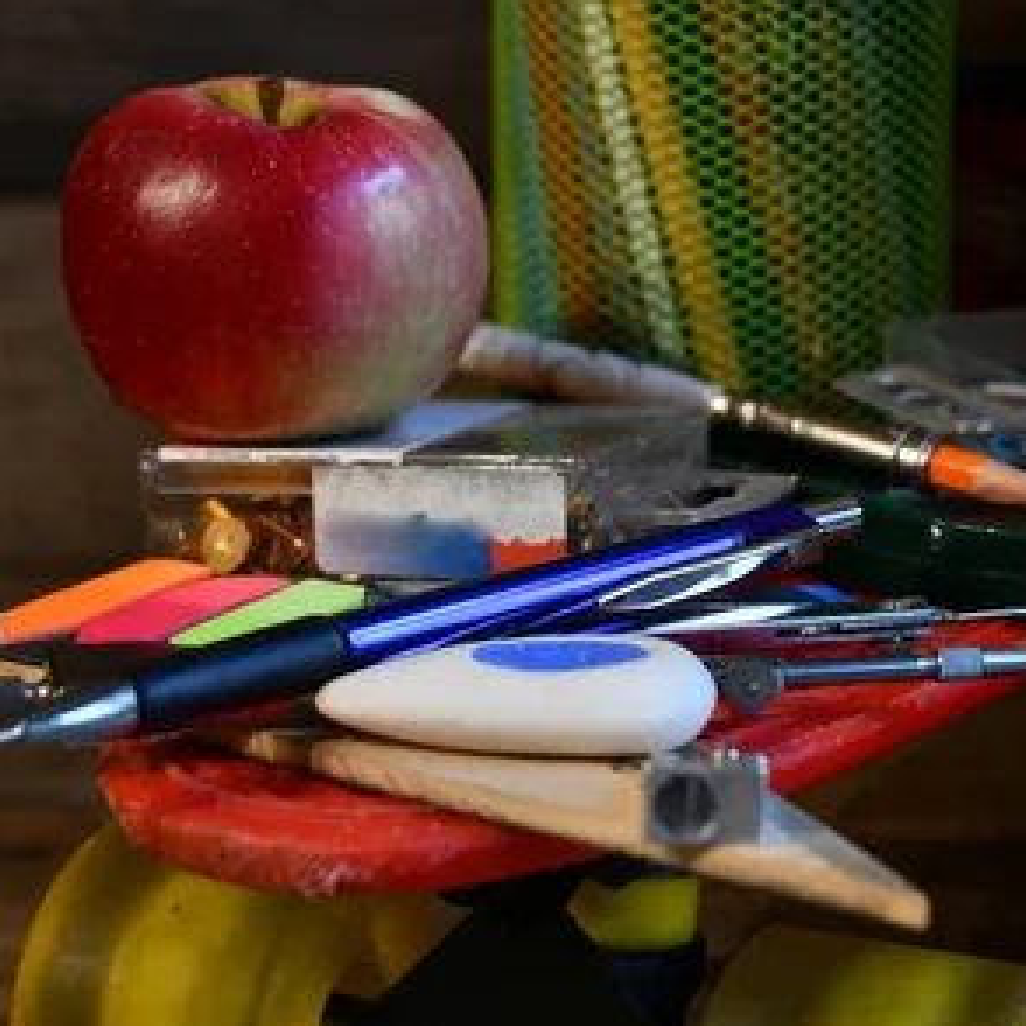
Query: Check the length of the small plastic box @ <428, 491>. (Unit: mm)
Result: It comes to about 88 millimeters.
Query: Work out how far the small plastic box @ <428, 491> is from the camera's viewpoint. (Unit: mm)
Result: The small plastic box @ <428, 491> sits about 786 millimeters away.
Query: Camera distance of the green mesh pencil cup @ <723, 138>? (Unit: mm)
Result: I'd say 860 millimeters.
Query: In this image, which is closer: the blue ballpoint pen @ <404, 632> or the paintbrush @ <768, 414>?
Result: The closer one is the blue ballpoint pen.
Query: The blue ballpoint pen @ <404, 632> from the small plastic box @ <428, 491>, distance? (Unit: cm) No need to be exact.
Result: Looks like 6 centimeters.
